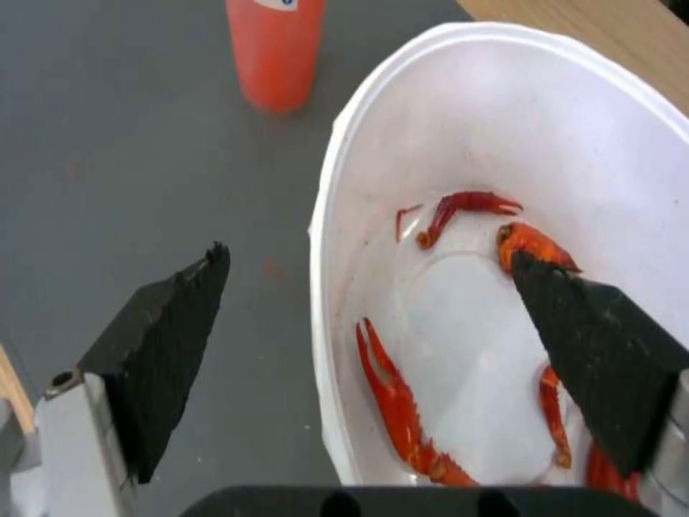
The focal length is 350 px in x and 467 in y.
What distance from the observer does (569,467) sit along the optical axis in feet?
0.67

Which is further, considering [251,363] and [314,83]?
[314,83]

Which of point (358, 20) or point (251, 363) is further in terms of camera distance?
point (358, 20)

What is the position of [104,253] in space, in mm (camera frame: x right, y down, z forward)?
(-139, -2, 199)

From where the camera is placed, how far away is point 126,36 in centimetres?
25.1

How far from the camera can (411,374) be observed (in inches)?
8.23

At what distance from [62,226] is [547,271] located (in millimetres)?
244

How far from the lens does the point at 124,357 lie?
0.238 ft

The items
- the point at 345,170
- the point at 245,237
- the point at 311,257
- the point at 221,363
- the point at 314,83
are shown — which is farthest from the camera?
the point at 314,83

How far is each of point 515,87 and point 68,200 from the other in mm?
270

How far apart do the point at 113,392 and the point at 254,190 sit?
16.9 centimetres

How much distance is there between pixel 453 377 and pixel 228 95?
21.1cm

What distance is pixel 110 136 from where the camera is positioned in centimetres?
22.3

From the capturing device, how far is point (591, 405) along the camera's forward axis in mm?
91

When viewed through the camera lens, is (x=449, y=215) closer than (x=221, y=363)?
No

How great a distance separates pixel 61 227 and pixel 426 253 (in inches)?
8.77

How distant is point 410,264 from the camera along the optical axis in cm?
23.3

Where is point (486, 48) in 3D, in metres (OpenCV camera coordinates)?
(0.076, -0.086, 0.189)

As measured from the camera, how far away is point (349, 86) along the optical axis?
275 millimetres

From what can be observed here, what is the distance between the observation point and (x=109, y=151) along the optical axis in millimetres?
220

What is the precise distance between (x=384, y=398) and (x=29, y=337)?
0.19 m

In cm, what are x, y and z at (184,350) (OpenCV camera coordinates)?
(-4.3, 1.8, 9.2)

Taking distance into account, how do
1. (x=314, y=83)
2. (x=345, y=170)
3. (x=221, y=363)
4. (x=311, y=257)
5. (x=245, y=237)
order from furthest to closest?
(x=314, y=83)
(x=245, y=237)
(x=221, y=363)
(x=345, y=170)
(x=311, y=257)
